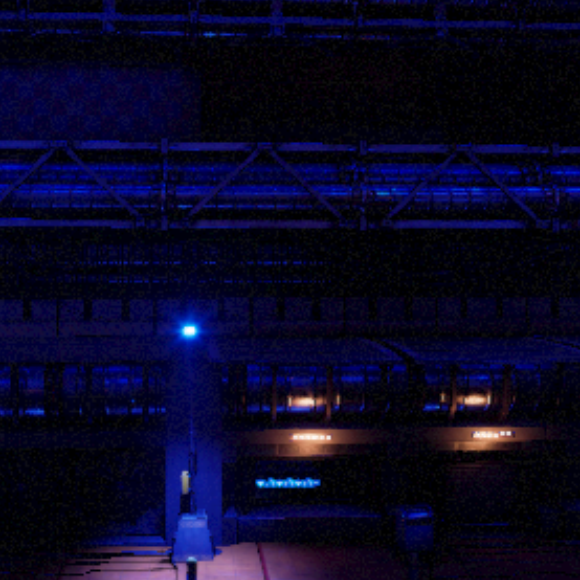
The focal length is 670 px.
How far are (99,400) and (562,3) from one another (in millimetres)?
18679

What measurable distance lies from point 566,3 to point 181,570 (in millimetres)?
20290

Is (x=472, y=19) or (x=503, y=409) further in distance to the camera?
(x=472, y=19)

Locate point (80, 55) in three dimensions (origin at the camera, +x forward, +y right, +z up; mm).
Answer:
(21066, -6916, 7710)

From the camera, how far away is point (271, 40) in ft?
70.1

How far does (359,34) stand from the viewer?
69.8 ft

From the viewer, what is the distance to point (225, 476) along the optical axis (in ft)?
61.4

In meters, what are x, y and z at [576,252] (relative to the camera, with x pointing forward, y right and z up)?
(20.60, 8.33, 1.18)

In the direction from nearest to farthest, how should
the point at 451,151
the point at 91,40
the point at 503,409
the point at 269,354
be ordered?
the point at 269,354, the point at 451,151, the point at 503,409, the point at 91,40

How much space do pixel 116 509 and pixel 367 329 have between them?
8.54 m

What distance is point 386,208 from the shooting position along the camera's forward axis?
17.3m

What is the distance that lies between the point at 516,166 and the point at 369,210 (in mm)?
4717

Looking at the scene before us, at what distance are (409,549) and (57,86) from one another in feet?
55.4

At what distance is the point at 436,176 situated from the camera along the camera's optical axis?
18327 mm

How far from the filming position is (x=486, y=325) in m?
19.1

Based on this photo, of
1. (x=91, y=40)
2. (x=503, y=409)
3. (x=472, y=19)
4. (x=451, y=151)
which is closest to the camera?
(x=451, y=151)

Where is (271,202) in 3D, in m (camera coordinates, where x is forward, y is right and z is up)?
(16.74, -0.55, 2.25)

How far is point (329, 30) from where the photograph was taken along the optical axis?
21127 mm

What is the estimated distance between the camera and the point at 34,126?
66.5ft

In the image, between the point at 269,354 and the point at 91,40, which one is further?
the point at 91,40

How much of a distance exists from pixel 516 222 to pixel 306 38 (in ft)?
28.8

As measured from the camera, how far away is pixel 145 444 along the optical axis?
701 inches
